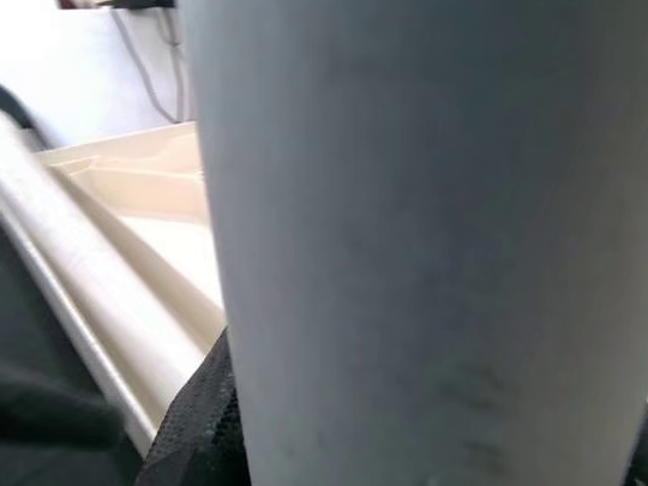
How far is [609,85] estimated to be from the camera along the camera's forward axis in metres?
0.039

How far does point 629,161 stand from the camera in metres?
0.042

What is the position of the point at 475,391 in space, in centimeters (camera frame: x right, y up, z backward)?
(1.6, -1.5, -4.9)

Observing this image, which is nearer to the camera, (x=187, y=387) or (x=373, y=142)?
(x=373, y=142)

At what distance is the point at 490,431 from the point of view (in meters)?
0.051

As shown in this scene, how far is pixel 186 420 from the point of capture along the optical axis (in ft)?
0.214

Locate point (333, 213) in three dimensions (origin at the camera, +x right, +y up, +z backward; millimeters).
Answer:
(1, 3, -45)

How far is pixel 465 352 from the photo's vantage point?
48 mm

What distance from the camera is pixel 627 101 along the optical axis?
0.040 m

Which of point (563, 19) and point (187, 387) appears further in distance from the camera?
point (187, 387)

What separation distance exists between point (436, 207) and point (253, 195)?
0.061 feet

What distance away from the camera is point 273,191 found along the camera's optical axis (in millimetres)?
48

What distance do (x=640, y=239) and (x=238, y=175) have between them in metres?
0.041

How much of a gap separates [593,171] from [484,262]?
0.041 ft

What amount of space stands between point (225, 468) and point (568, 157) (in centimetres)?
5.3

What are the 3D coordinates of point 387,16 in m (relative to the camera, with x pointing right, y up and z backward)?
(0.005, 0.018, -0.038)

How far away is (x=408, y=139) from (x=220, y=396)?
0.045m

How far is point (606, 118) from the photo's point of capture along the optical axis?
0.132 ft

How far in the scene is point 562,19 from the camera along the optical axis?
0.037 m

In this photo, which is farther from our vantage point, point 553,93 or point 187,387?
point 187,387
